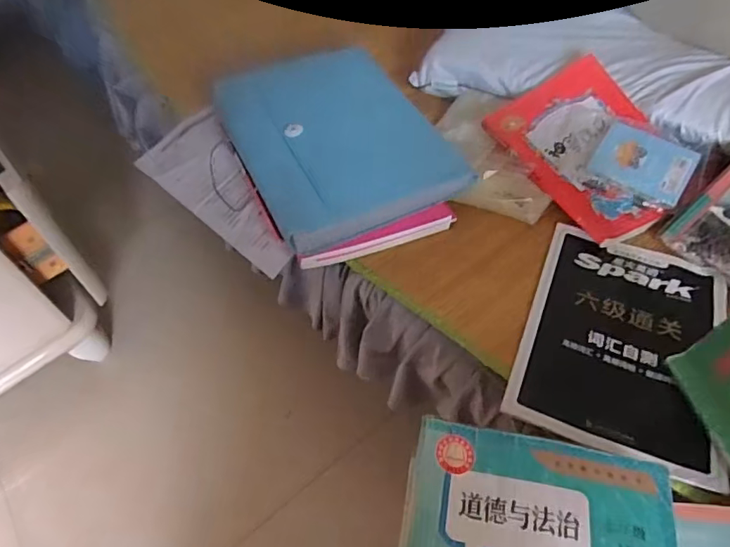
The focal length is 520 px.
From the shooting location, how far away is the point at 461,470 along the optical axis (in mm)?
395

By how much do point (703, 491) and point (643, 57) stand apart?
557 mm

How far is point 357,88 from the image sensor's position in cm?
70.8

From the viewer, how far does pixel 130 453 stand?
40.04 inches

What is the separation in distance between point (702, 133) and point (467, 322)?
388 mm

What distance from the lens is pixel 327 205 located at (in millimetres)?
617

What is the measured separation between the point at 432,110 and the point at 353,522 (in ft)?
2.246

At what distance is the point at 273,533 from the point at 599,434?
631mm

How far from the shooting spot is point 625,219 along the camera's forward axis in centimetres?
60.4

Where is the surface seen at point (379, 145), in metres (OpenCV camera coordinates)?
(0.018, -0.162, 0.661)

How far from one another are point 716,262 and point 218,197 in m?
0.583

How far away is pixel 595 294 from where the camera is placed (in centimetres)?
55.0

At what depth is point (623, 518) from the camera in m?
0.375

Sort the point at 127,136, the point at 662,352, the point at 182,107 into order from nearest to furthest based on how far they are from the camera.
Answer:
the point at 662,352 < the point at 182,107 < the point at 127,136

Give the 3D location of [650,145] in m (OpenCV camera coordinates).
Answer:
(0.348, -0.156, 0.638)

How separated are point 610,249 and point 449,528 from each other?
0.368 metres

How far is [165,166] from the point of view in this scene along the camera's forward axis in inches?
28.44

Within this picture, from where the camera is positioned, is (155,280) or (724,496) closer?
(724,496)

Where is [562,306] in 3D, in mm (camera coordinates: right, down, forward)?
(204, 34, 539)

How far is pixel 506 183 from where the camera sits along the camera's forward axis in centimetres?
63.1

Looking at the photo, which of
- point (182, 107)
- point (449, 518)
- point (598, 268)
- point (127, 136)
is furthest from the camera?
point (127, 136)

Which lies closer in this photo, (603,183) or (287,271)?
(603,183)
